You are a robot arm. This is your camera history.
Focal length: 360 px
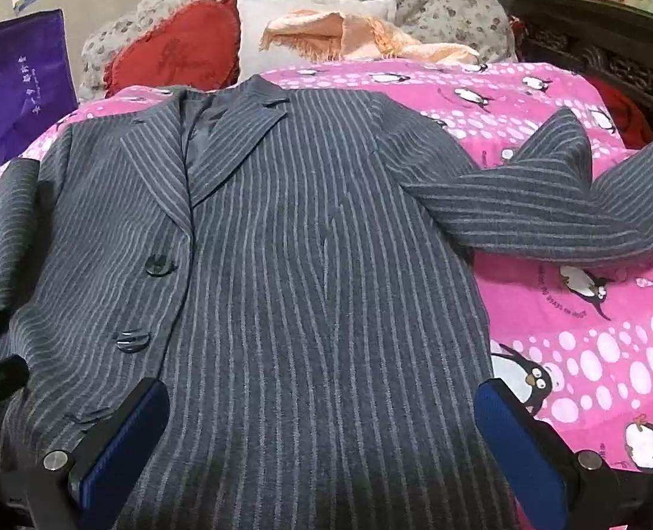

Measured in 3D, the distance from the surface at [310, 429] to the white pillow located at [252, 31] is 902 mm.
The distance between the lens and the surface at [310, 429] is 155 mm.
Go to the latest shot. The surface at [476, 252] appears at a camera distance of 250 mm.
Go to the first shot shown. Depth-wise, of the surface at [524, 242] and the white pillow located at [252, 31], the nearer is the surface at [524, 242].
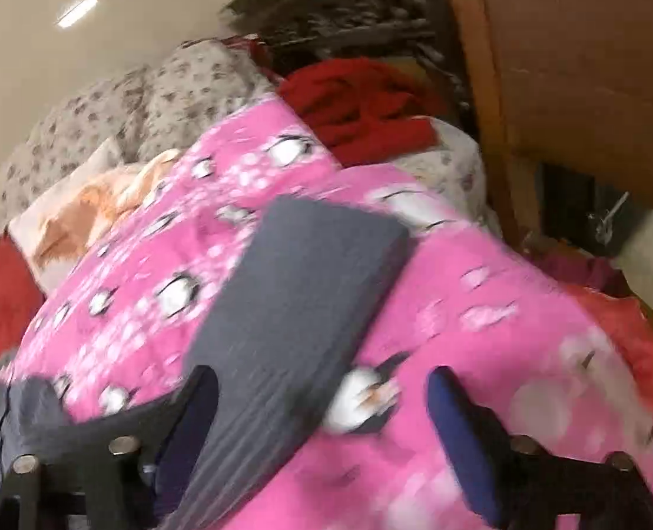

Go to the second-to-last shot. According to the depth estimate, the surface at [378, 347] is 188 mm from the camera.
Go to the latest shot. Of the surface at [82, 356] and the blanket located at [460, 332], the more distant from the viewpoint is the surface at [82, 356].
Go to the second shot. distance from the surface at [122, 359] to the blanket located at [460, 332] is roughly 275 mm
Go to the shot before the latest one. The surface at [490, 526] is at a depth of 108 mm.
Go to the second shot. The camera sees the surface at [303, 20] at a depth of 722 mm.
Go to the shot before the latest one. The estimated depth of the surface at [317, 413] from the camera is 162 mm.
